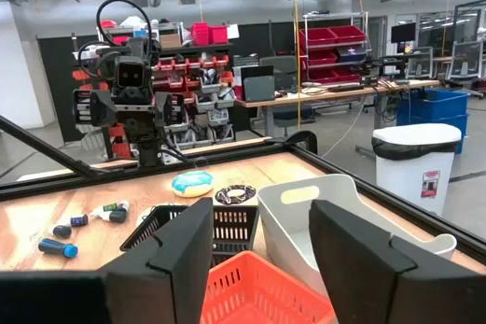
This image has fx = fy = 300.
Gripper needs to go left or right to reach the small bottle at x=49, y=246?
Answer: left
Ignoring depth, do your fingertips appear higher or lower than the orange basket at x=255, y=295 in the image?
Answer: higher
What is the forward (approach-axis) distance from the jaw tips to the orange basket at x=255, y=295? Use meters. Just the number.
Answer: 0.13
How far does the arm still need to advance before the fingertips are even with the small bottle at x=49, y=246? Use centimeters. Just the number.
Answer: 26
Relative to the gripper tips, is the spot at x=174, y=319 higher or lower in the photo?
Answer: lower
